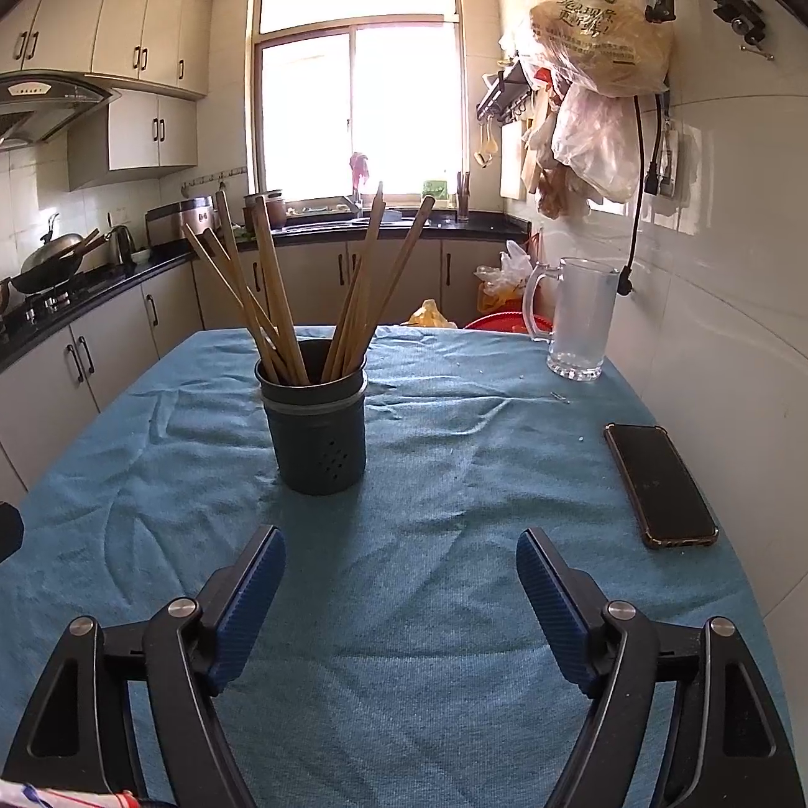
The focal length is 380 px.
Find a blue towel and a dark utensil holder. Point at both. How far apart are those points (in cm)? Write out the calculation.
Blue towel: at (401, 674), depth ~ 18.3 cm
Dark utensil holder: at (318, 422), depth ~ 25.8 cm
Gap across the image ~ 15.3 cm
Depth gap = 25.8 - 18.3 = 7.5 cm
Total distance = sqrt(gap across the image**2 + depth gap**2) = sqrt(15.3**2 + 7.5**2) = 17.0 cm
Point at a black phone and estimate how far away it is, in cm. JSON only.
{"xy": [674, 514], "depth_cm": 25.7}
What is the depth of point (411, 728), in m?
0.155
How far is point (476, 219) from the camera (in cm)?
158.8
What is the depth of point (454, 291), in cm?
144.8
